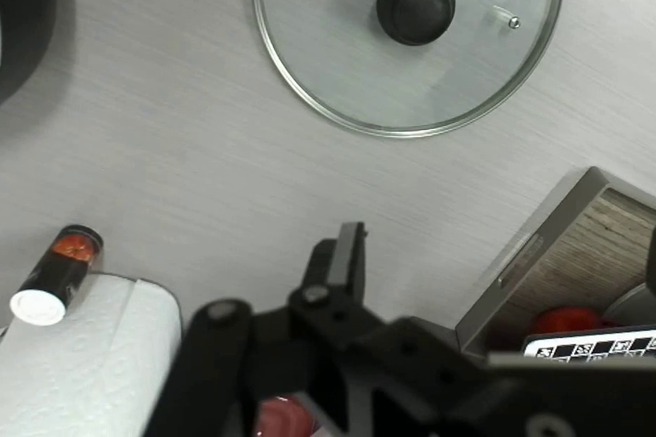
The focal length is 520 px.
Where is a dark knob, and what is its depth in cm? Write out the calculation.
Location: (417, 3)
Opposite edges: (376, 4), (454, 4)
Size in the image = 454 − 376 = 78 px
Actual size ≈ 5.8 cm
Distance from the camera = focal length × actual size ÷ size in the image = 520 × 5.8 ÷ 78 = 38.7 cm
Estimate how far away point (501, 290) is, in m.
0.581
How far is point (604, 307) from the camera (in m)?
0.612
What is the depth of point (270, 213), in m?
0.516
